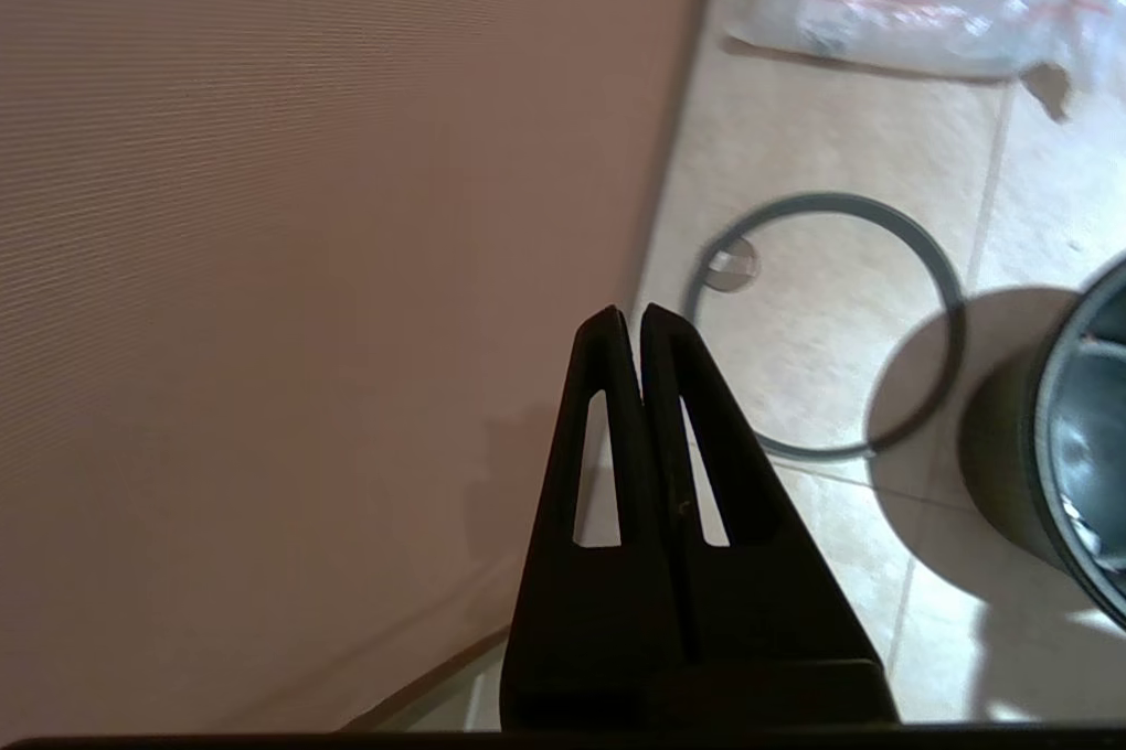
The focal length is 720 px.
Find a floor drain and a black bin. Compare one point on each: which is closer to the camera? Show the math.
Floor drain: at (733, 266), depth ≈ 73.1 cm
Black bin: at (1116, 448), depth ≈ 61.8 cm
Compare the depths: 61.8 < 73.1
Answer: black bin
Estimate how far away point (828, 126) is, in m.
0.739
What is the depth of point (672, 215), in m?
0.754
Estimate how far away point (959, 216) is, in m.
0.694
